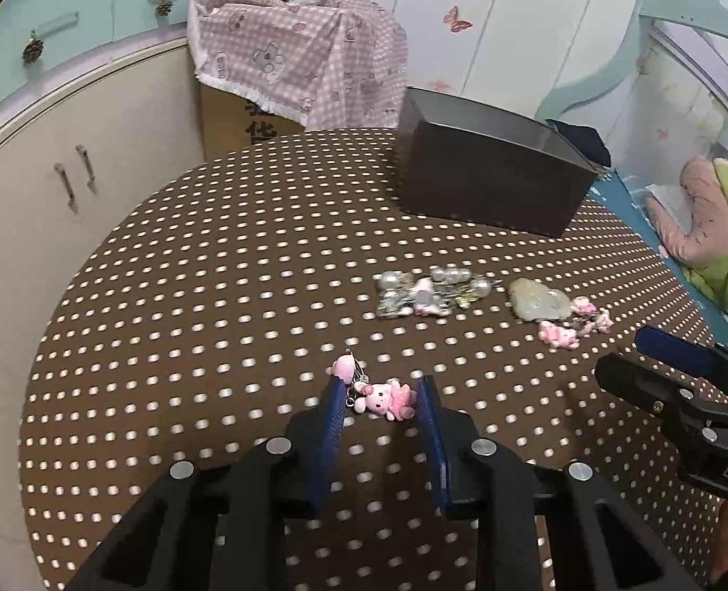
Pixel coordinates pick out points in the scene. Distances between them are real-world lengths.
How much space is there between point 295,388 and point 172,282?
9.3 cm

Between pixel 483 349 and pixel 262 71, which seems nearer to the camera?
pixel 483 349

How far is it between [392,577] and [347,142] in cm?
32.0

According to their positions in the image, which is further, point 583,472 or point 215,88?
point 215,88

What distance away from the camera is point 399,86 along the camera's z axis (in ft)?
3.69

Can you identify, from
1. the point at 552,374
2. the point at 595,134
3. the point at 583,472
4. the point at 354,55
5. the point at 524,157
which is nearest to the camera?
the point at 583,472

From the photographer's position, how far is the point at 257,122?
825mm

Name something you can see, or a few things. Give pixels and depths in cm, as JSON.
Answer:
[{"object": "small glossy pink doll charm", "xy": [389, 398], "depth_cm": 12.9}, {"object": "pink egg-shaped bead", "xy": [341, 366], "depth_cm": 13.4}, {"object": "round table", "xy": [183, 278], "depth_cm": 15.8}, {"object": "dark rectangular box", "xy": [493, 184], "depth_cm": 19.8}, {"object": "pale green stone pendant", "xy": [539, 299], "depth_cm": 17.2}]

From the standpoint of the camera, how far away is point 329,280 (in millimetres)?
171

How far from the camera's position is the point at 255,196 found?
21.2 centimetres

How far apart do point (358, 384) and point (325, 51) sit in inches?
31.06

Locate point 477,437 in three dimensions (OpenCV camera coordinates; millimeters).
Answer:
(32, 40, 82)

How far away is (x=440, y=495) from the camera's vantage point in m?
0.07

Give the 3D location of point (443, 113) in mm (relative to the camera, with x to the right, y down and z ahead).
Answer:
(66, -157, 243)

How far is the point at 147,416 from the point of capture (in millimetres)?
109

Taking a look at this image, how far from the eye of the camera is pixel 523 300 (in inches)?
6.69

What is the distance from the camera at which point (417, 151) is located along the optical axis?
0.606ft

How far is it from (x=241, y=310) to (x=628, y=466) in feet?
0.73
